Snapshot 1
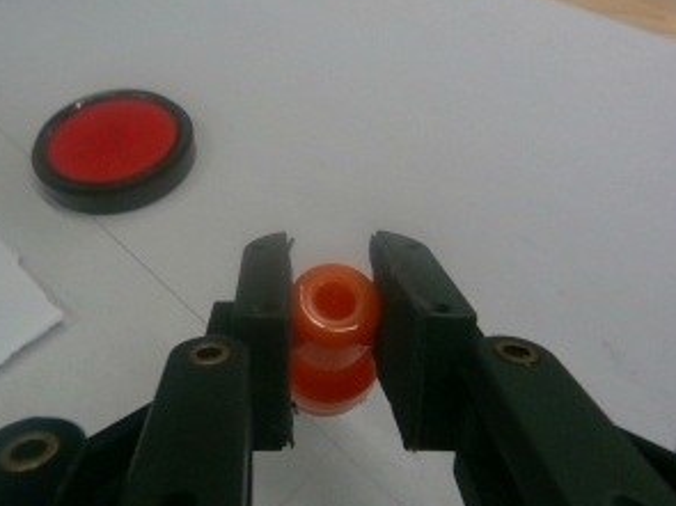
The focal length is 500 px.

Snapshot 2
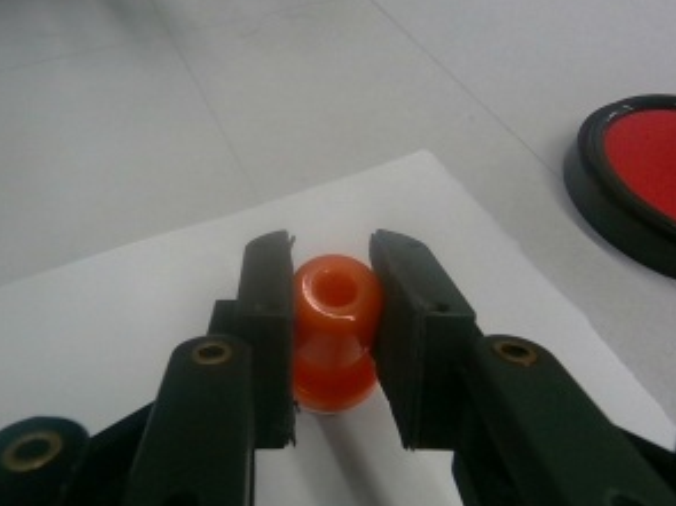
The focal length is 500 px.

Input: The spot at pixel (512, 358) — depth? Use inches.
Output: 2.6
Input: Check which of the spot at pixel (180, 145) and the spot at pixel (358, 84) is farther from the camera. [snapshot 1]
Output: spot at pixel (358, 84)
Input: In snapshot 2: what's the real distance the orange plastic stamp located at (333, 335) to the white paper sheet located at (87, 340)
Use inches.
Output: 2.8
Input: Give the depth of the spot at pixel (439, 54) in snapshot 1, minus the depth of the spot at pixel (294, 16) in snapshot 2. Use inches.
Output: 2.5
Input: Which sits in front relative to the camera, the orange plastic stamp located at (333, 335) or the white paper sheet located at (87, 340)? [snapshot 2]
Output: orange plastic stamp
